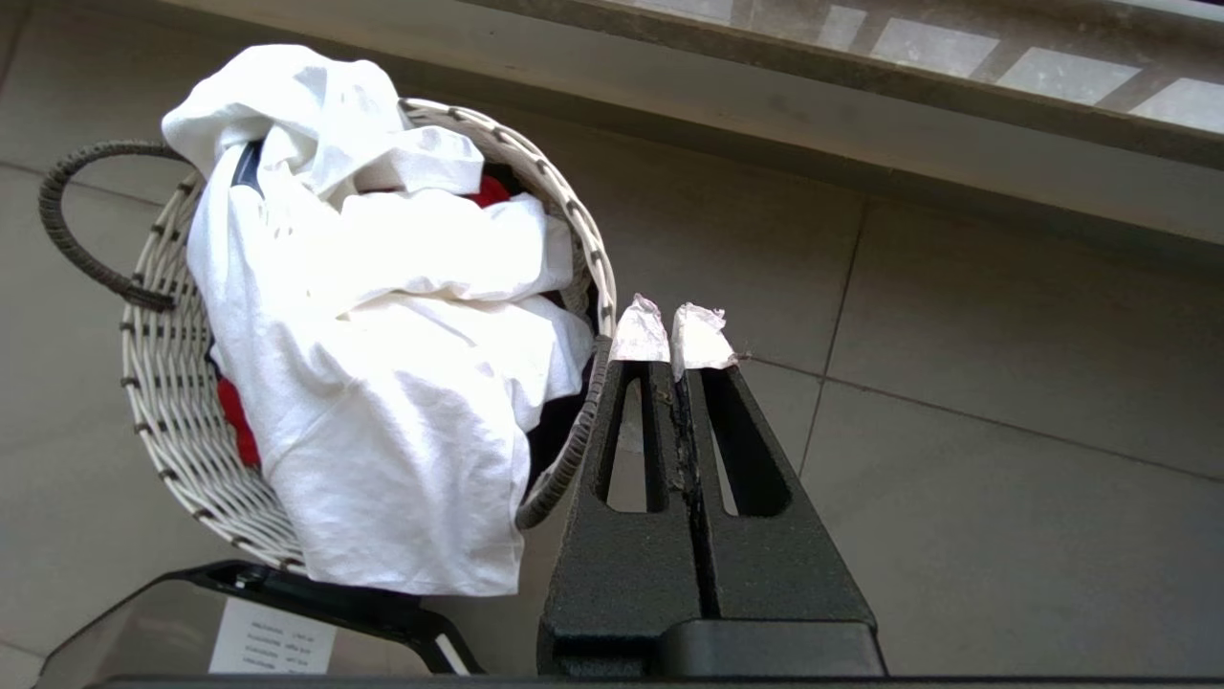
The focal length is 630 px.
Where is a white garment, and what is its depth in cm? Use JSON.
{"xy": [397, 376], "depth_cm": 38.6}
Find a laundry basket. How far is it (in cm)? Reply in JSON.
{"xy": [185, 432], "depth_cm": 50.3}
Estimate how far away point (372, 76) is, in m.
0.452
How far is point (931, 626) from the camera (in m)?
0.732
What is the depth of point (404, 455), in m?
0.391
